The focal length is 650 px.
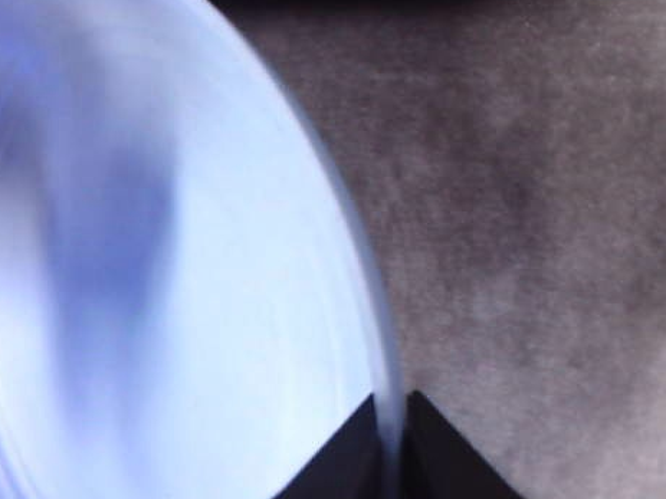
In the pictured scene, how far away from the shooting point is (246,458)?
0.524 feet

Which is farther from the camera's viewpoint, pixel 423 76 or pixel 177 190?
pixel 423 76

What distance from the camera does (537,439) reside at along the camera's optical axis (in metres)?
0.178

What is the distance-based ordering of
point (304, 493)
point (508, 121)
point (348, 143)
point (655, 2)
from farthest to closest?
point (348, 143)
point (508, 121)
point (655, 2)
point (304, 493)

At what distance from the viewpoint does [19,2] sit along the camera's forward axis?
156mm

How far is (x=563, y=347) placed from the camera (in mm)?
173

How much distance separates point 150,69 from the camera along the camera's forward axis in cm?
15.3

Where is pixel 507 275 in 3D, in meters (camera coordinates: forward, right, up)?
(0.183, 0.050, -0.007)

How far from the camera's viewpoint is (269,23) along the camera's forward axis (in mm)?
237

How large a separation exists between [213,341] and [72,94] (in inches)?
2.86

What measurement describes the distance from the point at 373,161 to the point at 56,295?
104mm

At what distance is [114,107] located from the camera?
0.552 ft

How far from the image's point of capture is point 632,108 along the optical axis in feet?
0.529

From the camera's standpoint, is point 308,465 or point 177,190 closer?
point 308,465

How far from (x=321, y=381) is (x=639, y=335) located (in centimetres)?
8.4

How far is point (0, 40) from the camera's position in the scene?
168 mm

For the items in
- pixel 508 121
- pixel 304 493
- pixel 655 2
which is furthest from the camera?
pixel 508 121

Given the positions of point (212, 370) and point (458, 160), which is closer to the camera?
point (212, 370)

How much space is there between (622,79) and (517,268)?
0.057m

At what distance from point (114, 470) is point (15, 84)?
10.9 cm

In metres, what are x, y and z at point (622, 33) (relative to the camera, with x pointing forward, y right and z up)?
(0.162, 0.074, 0.056)

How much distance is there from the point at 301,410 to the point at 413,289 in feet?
0.224

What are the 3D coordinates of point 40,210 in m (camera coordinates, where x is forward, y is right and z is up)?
(0.200, -0.085, 0.011)
